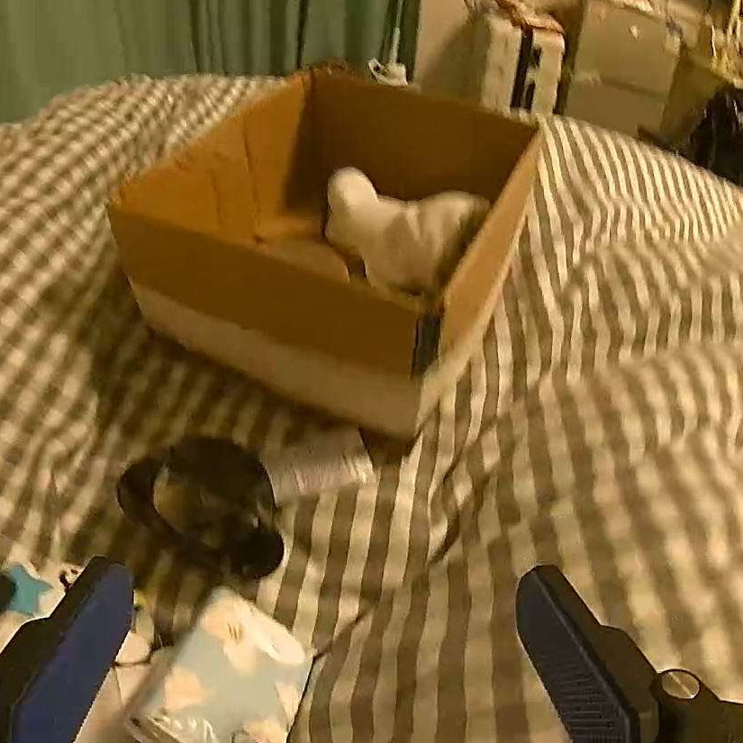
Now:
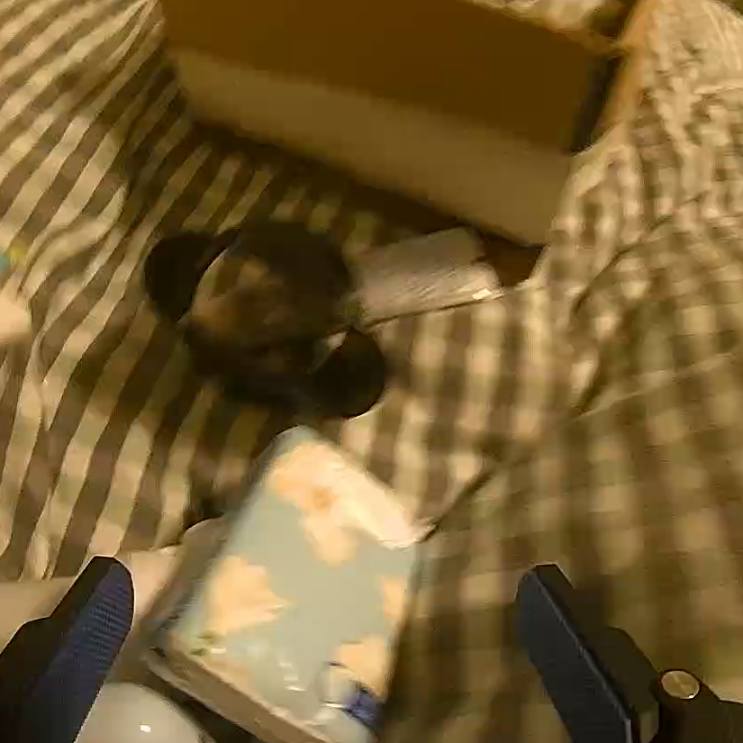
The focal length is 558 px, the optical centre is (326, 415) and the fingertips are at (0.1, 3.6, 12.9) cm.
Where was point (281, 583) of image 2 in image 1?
[207, 683]
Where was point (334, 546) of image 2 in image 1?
[243, 662]
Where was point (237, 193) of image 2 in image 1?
[184, 394]
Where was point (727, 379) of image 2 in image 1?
[529, 539]
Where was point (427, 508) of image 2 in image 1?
[317, 638]
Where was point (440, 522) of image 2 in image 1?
[328, 647]
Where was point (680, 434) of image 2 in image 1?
[488, 582]
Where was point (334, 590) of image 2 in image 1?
[243, 688]
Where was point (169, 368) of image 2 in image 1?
[137, 541]
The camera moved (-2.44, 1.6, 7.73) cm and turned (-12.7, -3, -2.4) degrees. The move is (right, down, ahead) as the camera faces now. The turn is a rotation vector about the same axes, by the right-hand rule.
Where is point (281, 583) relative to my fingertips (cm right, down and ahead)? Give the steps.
Match in image 1: (207, 683)
Lens distortion: too large to triangulate
Depth by eye ~ 11.2 cm
Right of the camera = (x - centre x) * depth / focal length = (281 - 326) * 11.2 / 558 = -0.9 cm
Down from the camera = (y - centre y) * depth / focal length = (583 - 415) * 11.2 / 558 = 3.4 cm
Offset = (right, down, depth) - fingertips = (-0.9, 3.4, 11.2) - (0.1, 3.6, 12.9) = (-1.0, -0.2, -1.7) cm
Between the fingers? yes
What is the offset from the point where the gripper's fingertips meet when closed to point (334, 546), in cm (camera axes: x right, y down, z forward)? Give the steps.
Match in image 1: (243, 662)
Lens distortion: too large to triangulate
Depth by eye ~ 12.7 cm
Right of the camera = (x - centre x) * depth / focal length = (334 - 326) * 12.7 / 558 = 0.2 cm
Down from the camera = (y - centre y) * depth / focal length = (546 - 415) * 12.7 / 558 = 3.0 cm
Offset = (right, down, depth) - fingertips = (0.2, 3.0, 12.7) - (0.1, 3.6, 12.9) = (0.1, -0.6, -0.2) cm
Between the fingers? yes
